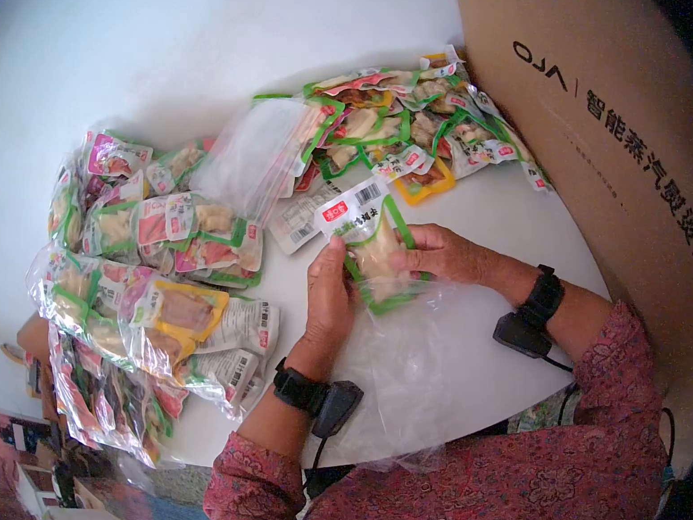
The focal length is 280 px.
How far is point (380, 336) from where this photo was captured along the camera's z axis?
0.954 ft

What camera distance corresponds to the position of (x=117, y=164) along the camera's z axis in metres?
0.357

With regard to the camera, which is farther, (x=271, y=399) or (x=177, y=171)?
(x=177, y=171)

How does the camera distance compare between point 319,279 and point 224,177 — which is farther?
point 224,177

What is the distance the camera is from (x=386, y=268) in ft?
0.959

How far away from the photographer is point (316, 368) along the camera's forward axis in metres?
0.273

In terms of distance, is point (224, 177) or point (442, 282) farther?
point (224, 177)

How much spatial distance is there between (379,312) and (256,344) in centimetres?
15.4

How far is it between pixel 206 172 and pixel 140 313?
0.786ft

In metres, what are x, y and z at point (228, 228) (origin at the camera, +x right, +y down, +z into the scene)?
(-0.171, -0.047, 0.371)

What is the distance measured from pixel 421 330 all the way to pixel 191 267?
1.048ft

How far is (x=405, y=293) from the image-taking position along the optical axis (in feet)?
0.998

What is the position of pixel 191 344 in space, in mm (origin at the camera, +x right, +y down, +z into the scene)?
(-183, 101, 277)

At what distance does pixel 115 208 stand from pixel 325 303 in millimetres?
403

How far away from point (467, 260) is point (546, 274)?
0.099 metres

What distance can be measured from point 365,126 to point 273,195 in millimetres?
173

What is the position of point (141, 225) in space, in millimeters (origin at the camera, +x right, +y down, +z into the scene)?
(-296, -52, 316)

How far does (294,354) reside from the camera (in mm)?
279

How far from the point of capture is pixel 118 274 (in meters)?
0.310

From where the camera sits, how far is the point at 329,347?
280 millimetres

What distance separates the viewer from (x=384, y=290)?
29.8cm
